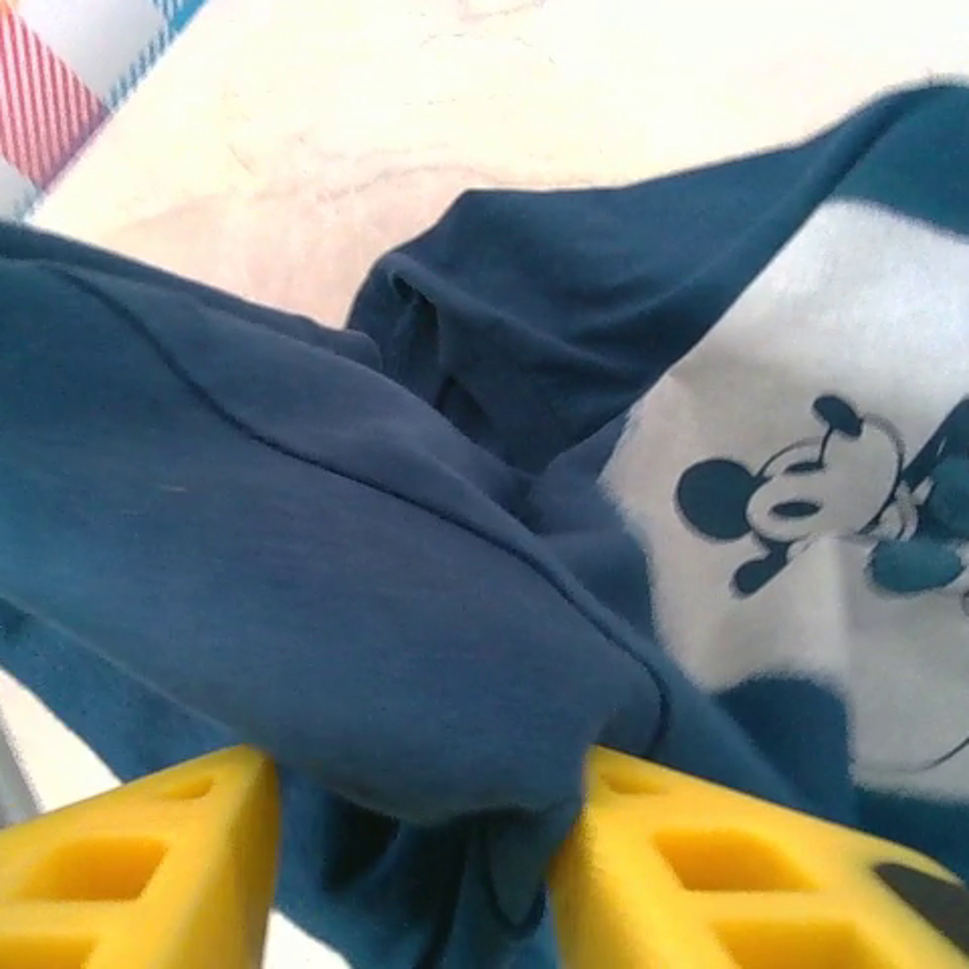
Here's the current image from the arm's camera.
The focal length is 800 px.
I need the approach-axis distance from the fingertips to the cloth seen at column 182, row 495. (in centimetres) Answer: That'd be 1.4cm.
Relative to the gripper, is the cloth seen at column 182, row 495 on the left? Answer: Yes.
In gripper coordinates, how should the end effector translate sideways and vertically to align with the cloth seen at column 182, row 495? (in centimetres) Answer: Go 2.6cm to the left and 3.1cm up.
